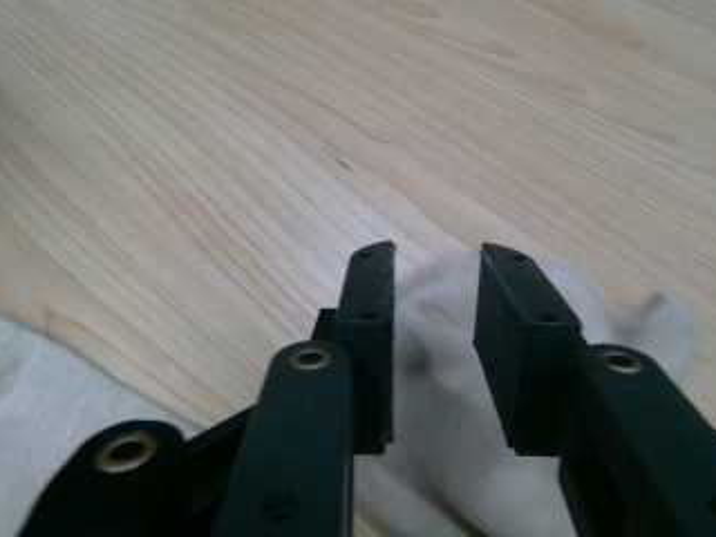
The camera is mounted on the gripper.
Query: Depth reading at the spot at pixel (81, 390)?
Result: Roughly 14 cm from the viewpoint.
Query: Depth reading at the sock located at (450, 370)?
Result: Roughly 14 cm from the viewpoint.
Query: Depth reading at the spot at pixel (204, 195)?
Result: Roughly 18 cm from the viewpoint.
Query: Depth reading at the spot at pixel (151, 249)?
Result: Roughly 16 cm from the viewpoint.
Query: Depth reading at the spot at pixel (79, 135)?
Result: Roughly 20 cm from the viewpoint.
